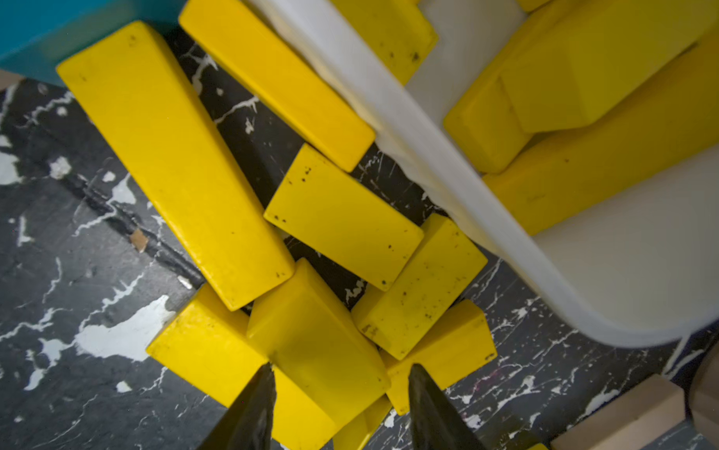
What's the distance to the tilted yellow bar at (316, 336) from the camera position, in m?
0.098 meters
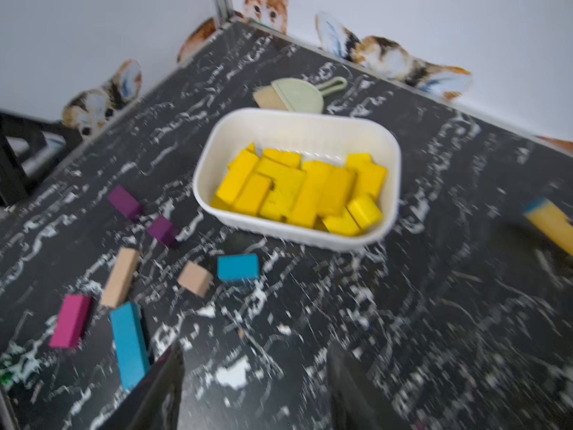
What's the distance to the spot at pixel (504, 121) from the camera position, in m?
0.417 meters
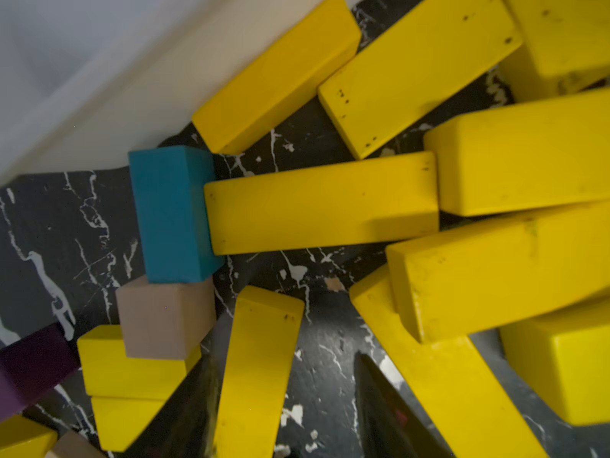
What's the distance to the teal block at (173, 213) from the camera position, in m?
0.095 meters
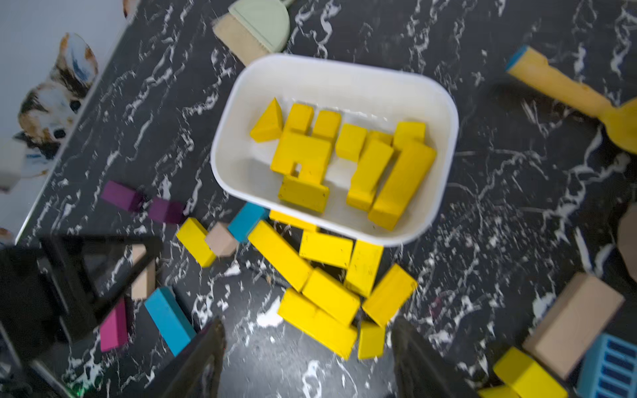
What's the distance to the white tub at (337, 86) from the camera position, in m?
0.267 meters
